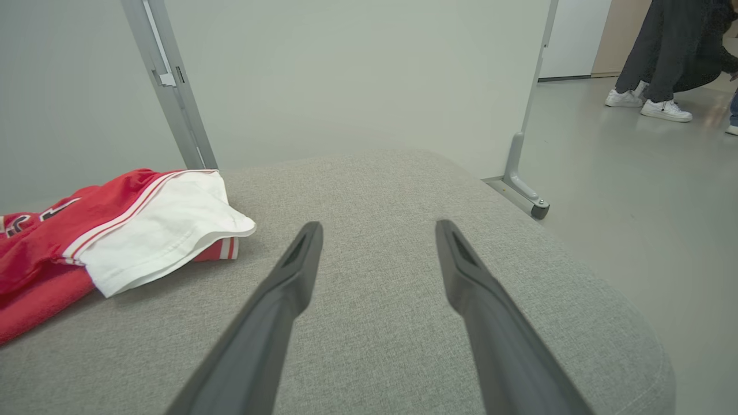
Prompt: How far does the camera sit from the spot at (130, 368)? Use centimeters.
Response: About 19.1 cm.

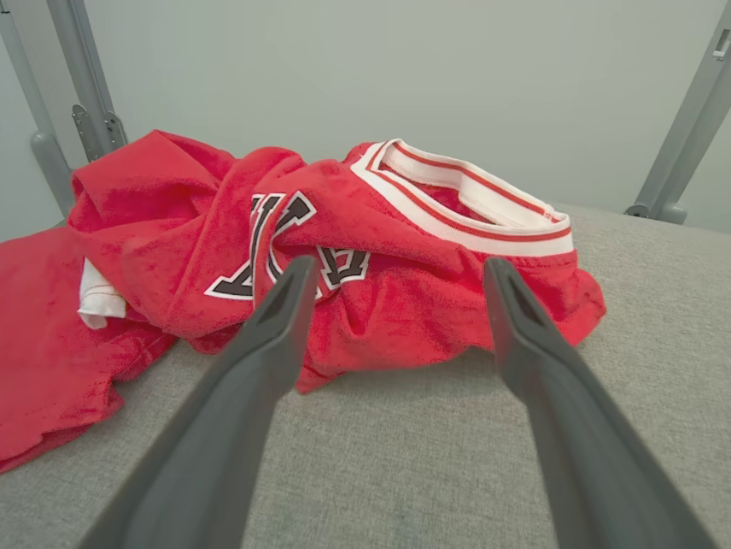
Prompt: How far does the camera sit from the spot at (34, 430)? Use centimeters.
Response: About 18.6 cm.

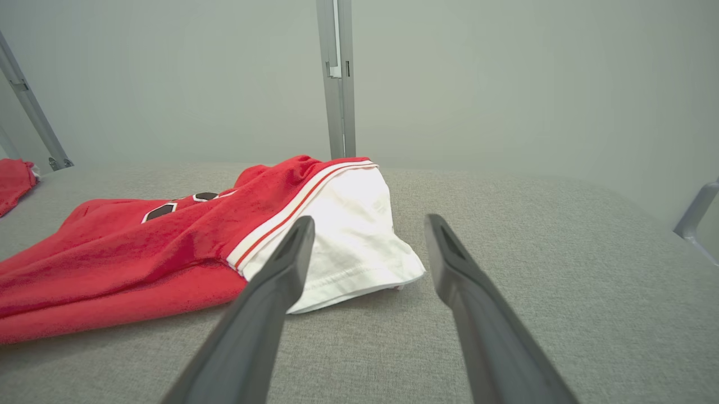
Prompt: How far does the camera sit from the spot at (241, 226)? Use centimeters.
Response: About 25.3 cm.

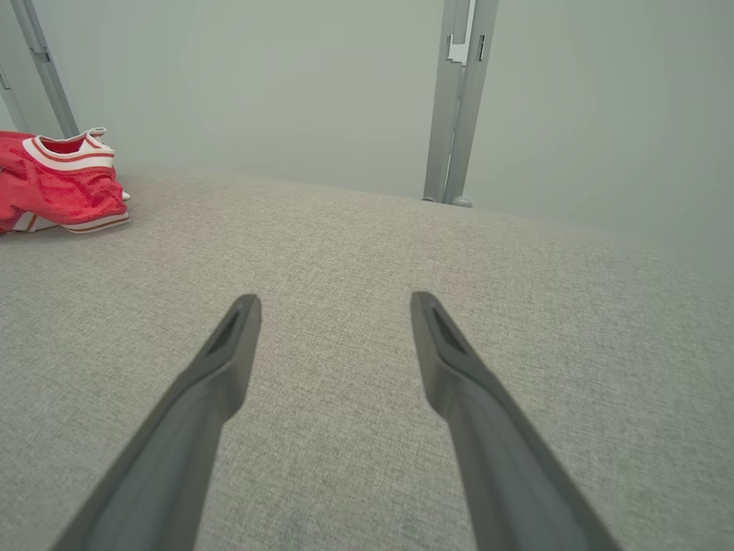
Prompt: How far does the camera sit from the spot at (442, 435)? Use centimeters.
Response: About 18.9 cm.

